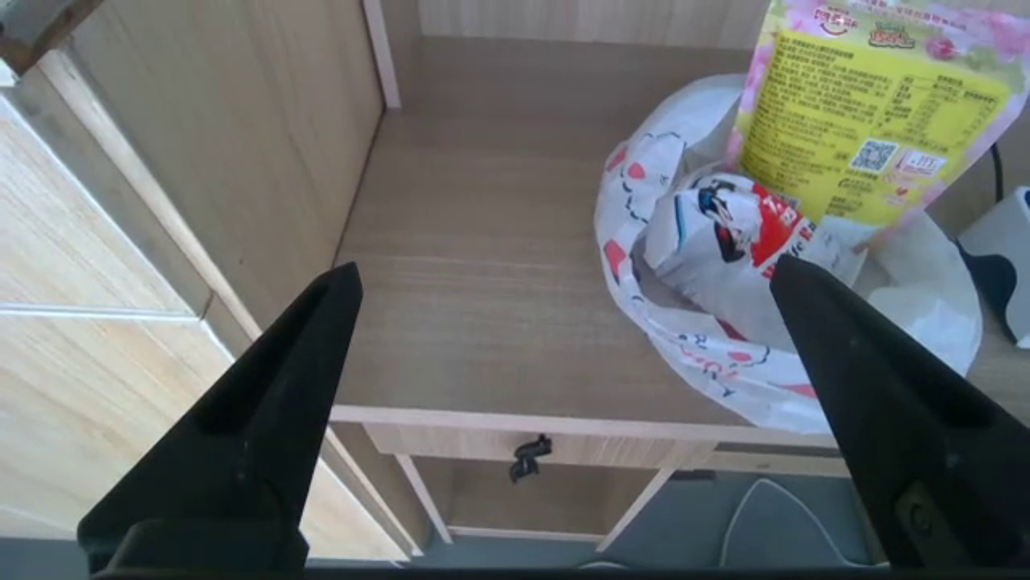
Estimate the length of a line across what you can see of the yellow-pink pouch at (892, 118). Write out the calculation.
Physical size: about 16.4 cm
Edges: (748, 79), (990, 145)
Apparent size = sqrt((990 - 748)^2 + (145 - 79)^2) = 251 px
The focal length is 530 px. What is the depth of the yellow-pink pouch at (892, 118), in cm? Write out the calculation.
Distance = focal length * physical size / apparent size = 530 * 16.4 / 251 = 34.6 cm
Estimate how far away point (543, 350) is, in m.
0.40
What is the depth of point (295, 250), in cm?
37.3
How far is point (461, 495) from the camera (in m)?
0.91
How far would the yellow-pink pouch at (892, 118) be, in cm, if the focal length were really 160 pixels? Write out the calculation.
Distance = focal length * physical size / apparent size = 160 * 16.4 / 251 = 10.5 cm
